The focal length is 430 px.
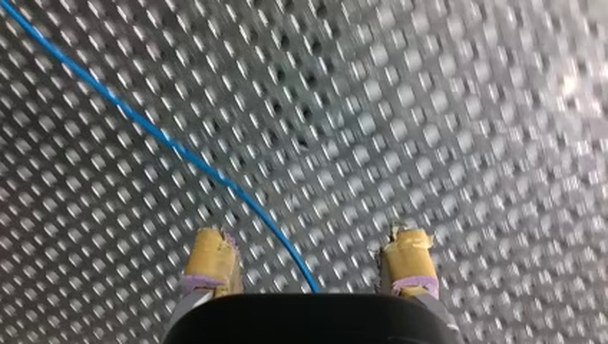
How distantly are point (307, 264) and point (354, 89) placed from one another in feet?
0.41

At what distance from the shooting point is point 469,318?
29.1 centimetres

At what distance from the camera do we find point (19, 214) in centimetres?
33.0

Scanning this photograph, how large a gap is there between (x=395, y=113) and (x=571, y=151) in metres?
0.10

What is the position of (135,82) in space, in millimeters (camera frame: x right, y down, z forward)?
(-112, -67, 286)

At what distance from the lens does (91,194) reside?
315 mm

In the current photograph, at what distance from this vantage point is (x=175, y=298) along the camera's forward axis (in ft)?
1.07

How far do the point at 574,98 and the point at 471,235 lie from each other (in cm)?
9.9

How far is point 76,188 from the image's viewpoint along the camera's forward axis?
0.32 metres

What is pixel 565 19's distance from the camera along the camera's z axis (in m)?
0.23

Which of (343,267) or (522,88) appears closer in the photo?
(522,88)

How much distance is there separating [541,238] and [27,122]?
0.35 metres

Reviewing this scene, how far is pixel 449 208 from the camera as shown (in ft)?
0.90

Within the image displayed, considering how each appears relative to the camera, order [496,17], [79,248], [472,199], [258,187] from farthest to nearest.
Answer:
[79,248], [258,187], [472,199], [496,17]

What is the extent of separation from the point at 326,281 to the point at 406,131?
4.64 inches

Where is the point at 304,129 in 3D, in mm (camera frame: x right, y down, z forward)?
(-1, -35, 276)

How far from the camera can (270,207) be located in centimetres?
29.4

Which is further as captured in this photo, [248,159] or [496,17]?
[248,159]

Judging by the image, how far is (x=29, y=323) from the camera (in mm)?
357

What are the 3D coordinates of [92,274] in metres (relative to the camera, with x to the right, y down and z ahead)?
(-0.164, 0.070, 0.334)

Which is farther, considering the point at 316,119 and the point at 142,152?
the point at 142,152

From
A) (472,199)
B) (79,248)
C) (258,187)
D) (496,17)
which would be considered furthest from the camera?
(79,248)

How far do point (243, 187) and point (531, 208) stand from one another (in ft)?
0.60
